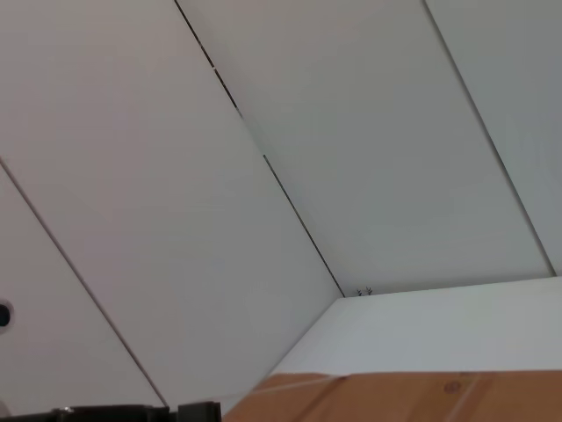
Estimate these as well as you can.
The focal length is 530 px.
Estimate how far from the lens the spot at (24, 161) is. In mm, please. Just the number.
682

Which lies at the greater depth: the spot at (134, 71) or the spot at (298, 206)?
spot at (298, 206)

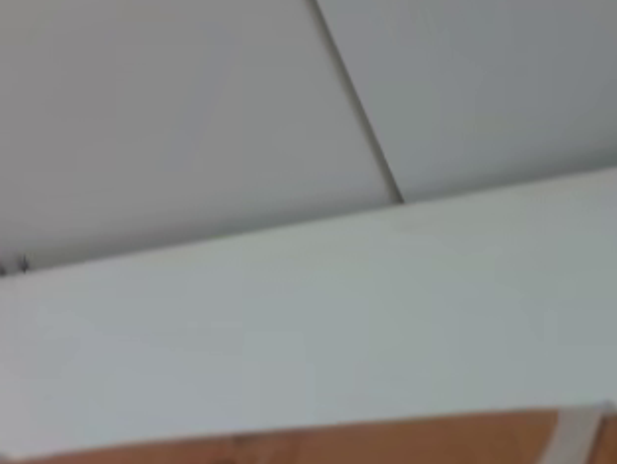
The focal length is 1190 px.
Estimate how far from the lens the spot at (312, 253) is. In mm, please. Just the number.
736

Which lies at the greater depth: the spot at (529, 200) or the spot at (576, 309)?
spot at (529, 200)

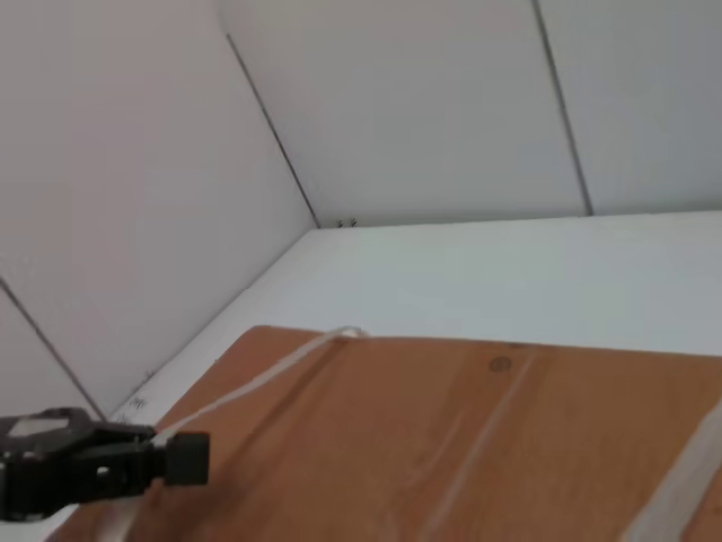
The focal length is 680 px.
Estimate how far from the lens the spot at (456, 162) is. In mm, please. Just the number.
766

